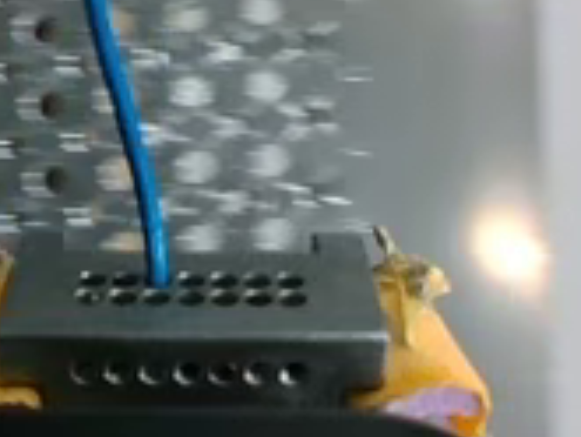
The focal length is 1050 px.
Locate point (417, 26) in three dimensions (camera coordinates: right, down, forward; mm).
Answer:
(33, -51, 284)

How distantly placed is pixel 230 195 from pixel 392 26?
62mm

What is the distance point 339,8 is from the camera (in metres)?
0.282

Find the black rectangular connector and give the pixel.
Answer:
(184, 322)

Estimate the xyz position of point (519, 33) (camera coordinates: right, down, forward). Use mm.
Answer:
(60, -48, 286)

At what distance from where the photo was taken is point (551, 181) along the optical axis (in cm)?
30.0

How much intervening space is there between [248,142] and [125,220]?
3.9 centimetres

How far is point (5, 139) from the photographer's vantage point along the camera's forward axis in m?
0.275

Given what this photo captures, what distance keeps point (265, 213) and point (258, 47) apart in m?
0.044

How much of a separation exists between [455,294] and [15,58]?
13.3 centimetres

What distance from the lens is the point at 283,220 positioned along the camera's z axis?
283mm

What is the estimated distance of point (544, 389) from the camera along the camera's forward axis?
292 millimetres

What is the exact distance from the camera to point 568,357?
0.987 ft

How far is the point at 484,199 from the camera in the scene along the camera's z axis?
28.8cm

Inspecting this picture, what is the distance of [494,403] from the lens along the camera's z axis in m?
0.291

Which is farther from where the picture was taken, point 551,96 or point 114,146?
point 551,96
